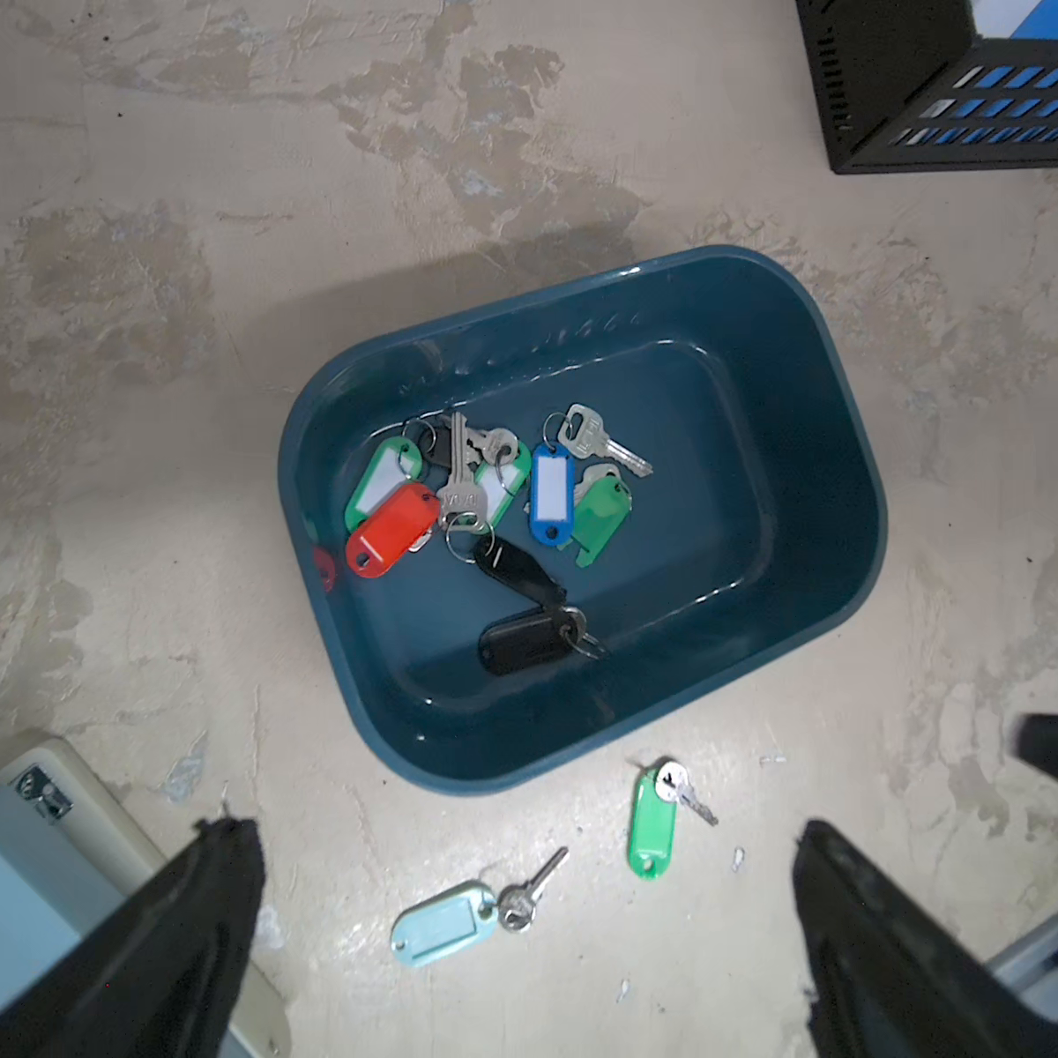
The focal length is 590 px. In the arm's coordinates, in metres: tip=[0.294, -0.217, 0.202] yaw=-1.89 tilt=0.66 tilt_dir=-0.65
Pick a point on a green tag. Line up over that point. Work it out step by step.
Green tag: pixel (398, 460)
Where the gripper would land: (432, 696)
Gap right in the picture ≈ -0.018 m
Gap up in the picture ≈ 0.099 m
Picture right, in the arm's axes = (cos(yaw), sin(yaw)) = (cos(-1.89), sin(-1.89)) = (-0.314, -0.949)
Picture up, in the arm's axes = (-sin(yaw), cos(yaw)) = (0.949, -0.314)
Move = gap right * picture right + gap up * picture up = -0.018 * (-0.314, -0.949) + 0.099 * (0.949, -0.314) = (0.100, -0.014) m
Goal = tip + move = (0.294, -0.217) + (0.100, -0.014) = (0.394, -0.231) m
Distance to move = sqrt(0.100^2 + (-0.014)^2) = 0.101 m
Lined up already (within 0.02 m)? 0.101 >= 0.02, so no
